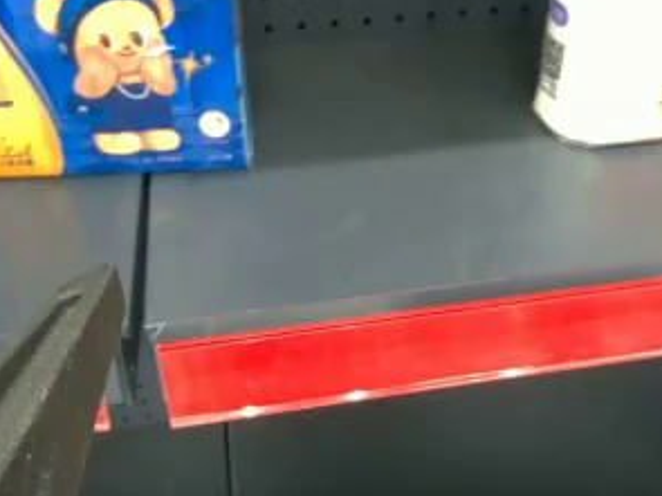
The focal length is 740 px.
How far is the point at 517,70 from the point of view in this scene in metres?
0.522

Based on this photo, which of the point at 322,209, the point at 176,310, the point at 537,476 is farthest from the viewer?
the point at 537,476

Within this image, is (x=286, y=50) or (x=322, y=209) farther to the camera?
(x=286, y=50)

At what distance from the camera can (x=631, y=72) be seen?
41.4cm

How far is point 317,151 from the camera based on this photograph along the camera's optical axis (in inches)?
17.54

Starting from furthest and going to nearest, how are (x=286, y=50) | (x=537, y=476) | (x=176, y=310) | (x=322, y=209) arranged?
(x=537, y=476) → (x=286, y=50) → (x=322, y=209) → (x=176, y=310)

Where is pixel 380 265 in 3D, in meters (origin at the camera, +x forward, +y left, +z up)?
(0.354, -0.024, -0.009)

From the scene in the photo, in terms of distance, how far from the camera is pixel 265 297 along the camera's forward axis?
1.097ft

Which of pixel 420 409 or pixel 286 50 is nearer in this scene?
pixel 286 50

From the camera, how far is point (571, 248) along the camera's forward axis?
361mm

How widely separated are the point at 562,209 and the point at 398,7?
0.246 m

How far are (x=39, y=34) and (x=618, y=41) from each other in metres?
0.300

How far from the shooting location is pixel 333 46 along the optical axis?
561 millimetres

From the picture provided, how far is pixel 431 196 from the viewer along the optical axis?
1.329ft

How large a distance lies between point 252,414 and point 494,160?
210mm

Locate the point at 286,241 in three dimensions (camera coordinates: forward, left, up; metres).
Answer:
(0.372, 0.022, 0.003)

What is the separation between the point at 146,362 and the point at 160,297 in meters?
0.031

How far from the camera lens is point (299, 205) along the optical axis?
1.312ft

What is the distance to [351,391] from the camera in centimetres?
33.4

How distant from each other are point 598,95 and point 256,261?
221 mm

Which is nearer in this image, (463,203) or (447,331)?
(447,331)

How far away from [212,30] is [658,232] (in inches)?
9.70

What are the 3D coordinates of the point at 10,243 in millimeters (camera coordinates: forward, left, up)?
(375, 161, 2)
